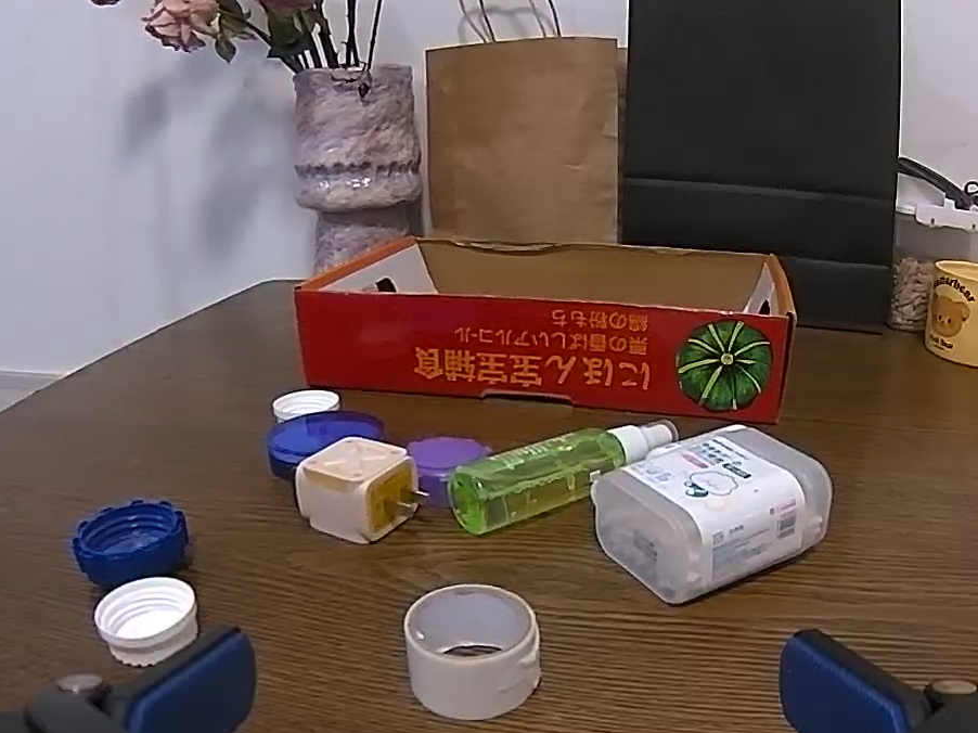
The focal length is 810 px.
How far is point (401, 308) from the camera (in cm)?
51.4
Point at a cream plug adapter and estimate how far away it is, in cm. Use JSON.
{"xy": [354, 492], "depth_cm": 34.9}
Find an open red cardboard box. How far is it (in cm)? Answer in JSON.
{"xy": [541, 357], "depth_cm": 50.7}
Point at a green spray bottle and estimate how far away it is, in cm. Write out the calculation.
Location: (552, 478)
Opposite edges: (553, 437), (575, 502)
Size in pixels = √((575 - 553)² + (502 - 437)²) = 69 px
Actual size ≈ 3.3 cm
Distance from the camera = focal length · actual size / size in pixels = 810 · 3.3 / 69 = 38.7 cm
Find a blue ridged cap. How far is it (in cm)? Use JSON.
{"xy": [131, 541], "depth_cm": 33.2}
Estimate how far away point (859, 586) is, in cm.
32.2
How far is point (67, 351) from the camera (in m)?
1.080
